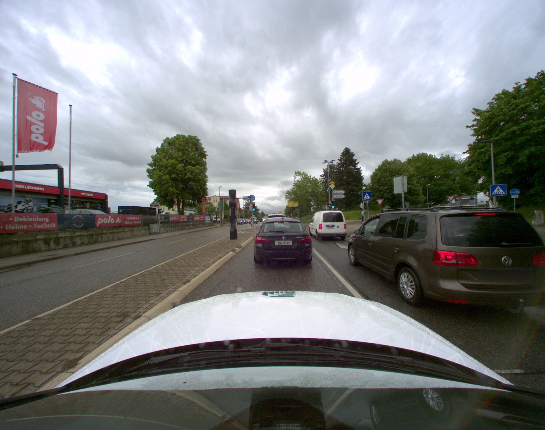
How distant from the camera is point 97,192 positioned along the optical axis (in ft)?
110

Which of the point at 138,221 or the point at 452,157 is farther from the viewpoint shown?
the point at 452,157

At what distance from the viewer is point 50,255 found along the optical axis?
10.0 m

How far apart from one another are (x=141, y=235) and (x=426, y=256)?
71.0ft

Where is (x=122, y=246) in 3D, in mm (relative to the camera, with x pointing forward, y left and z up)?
(12893, 9752, -2066)

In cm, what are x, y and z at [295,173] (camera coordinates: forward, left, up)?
(5551, -531, 1084)

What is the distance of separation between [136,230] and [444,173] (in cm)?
7369

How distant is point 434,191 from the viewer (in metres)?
61.2

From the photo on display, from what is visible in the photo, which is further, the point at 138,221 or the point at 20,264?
the point at 138,221

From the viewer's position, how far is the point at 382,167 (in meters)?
53.3

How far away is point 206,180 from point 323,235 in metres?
31.7

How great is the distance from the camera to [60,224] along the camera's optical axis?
1186 centimetres

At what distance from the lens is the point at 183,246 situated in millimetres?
11056

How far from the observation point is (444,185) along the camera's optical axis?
58.8m

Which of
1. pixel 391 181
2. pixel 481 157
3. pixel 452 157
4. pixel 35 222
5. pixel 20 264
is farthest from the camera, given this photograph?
pixel 452 157

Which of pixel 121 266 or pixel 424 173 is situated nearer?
pixel 121 266

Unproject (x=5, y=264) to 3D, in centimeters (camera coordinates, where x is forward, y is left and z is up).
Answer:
(803, 1067, -196)

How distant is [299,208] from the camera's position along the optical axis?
65.4 m

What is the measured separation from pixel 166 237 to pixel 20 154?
10299mm

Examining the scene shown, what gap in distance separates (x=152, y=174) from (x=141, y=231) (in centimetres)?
2274

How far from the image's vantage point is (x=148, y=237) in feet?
59.3

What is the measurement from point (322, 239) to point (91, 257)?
456 inches

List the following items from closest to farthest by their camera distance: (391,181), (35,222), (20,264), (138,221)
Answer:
(20,264)
(35,222)
(138,221)
(391,181)
